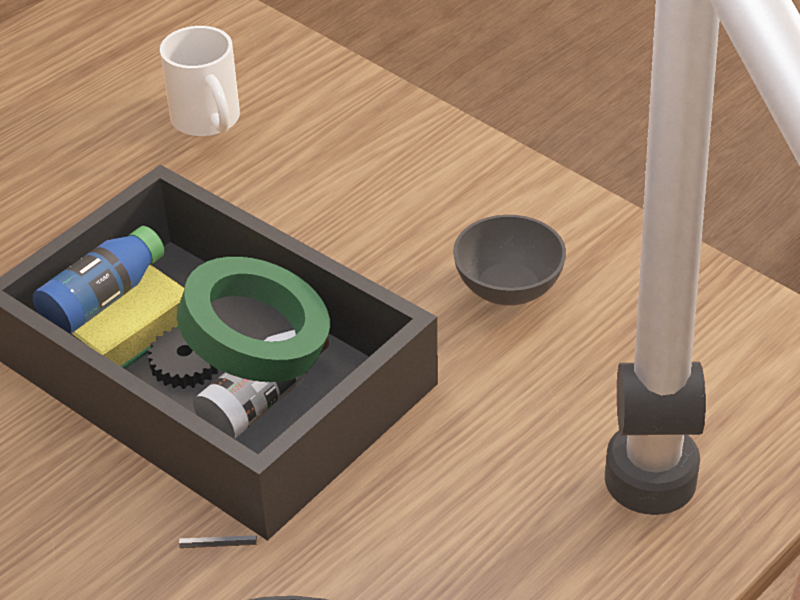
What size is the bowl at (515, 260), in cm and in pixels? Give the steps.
True span ≈ 9.1 cm
Endpoints: (454, 260), (564, 260)
Span in the image = 564 - 454 = 110 px
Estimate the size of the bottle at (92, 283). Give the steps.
True span ≈ 11.2 cm
Endpoints: (45, 318), (157, 237)
Span in the image = sqrt((157 - 45)^2 + (318 - 237)^2) = 138 px
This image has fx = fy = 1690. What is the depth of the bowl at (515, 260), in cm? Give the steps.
Depth = focal length * true span / span in the image = 1690 * 9.1 / 110 = 139.8 cm
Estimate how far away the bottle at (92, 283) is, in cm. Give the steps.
Depth = focal length * true span / span in the image = 1690 * 11.2 / 138 = 137.2 cm
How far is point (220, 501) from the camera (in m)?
1.247
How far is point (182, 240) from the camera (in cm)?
145.3
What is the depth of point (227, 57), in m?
1.540
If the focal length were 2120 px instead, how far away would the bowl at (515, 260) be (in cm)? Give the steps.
Depth = focal length * true span / span in the image = 2120 * 9.1 / 110 = 175.4 cm
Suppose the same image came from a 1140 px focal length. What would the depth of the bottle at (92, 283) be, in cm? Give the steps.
Depth = focal length * true span / span in the image = 1140 * 11.2 / 138 = 92.5 cm
